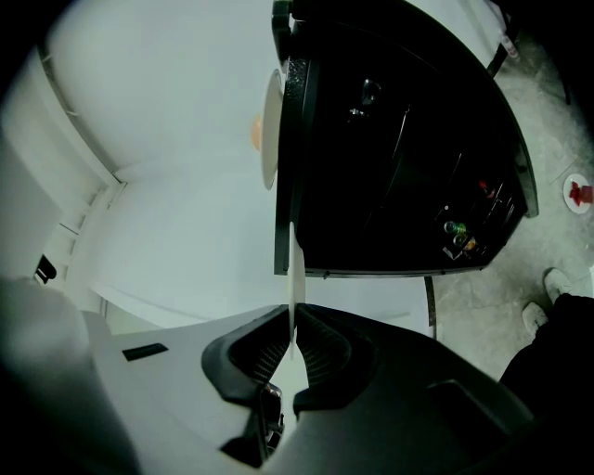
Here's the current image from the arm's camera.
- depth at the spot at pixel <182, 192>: 80.0cm
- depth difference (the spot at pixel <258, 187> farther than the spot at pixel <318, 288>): 19.4cm
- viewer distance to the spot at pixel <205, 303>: 57.3cm
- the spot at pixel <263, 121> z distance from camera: 9.3cm
